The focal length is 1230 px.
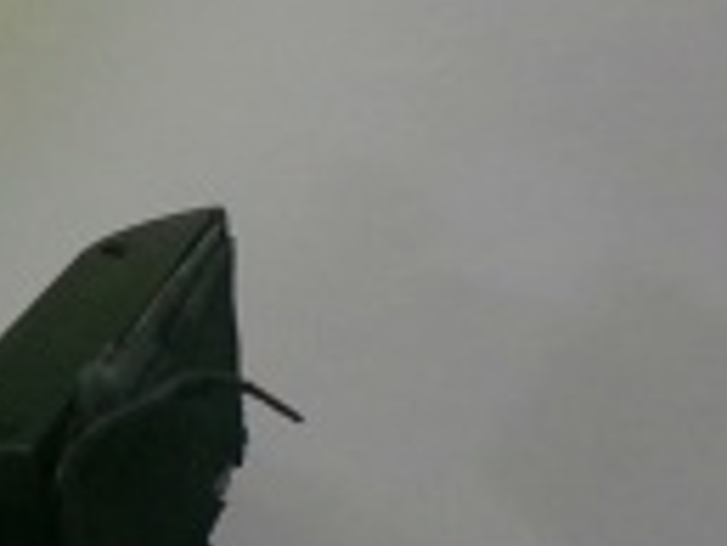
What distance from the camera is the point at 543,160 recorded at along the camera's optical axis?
14.4 cm

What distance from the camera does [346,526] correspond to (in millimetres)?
135

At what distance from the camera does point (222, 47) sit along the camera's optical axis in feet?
0.543

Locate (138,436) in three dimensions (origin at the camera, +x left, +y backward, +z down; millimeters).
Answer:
(14, -79, 10)

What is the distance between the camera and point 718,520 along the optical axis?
4.82 inches

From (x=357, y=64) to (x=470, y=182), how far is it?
24 mm

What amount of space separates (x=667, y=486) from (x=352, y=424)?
0.117ft

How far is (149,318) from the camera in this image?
8.1 centimetres

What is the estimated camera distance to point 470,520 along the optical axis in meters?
0.131

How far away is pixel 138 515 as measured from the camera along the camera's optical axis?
0.259 feet

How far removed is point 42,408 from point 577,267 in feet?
0.261

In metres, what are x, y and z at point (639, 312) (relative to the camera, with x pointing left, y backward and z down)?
(-0.031, -0.133, 0.004)

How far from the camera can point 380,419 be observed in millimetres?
138

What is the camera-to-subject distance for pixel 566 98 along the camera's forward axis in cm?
14.6

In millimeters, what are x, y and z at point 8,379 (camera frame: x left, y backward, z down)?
(20, -74, 6)

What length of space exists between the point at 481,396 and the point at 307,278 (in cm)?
2.6

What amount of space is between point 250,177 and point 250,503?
41 mm

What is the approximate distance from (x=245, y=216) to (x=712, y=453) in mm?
64
